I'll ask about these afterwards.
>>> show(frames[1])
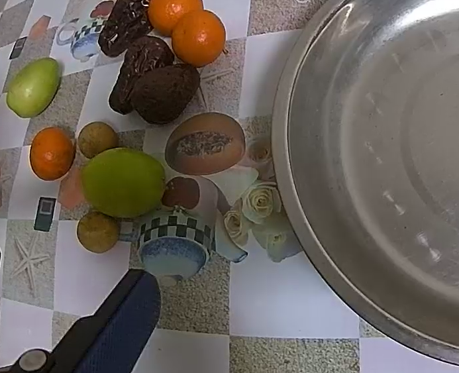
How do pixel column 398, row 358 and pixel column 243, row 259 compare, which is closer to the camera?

Pixel column 398, row 358

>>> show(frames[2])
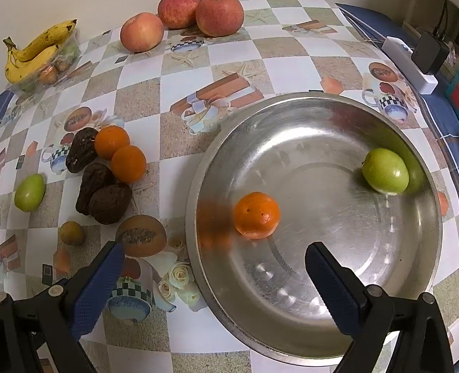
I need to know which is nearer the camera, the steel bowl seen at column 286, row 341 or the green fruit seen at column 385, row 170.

The steel bowl

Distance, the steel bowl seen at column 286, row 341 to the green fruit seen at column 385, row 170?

Approximately 15.7 centimetres

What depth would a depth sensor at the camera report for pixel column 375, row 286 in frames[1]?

Approximately 16.1 centimetres

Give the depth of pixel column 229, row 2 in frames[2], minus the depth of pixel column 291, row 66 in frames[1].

4.5 centimetres

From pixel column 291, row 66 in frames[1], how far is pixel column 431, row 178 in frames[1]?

Approximately 9.1 centimetres

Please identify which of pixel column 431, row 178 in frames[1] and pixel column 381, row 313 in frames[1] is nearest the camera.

Pixel column 381, row 313 in frames[1]

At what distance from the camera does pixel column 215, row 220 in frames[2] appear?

Approximately 17.5 centimetres

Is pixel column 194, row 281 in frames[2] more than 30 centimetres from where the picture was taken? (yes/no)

No

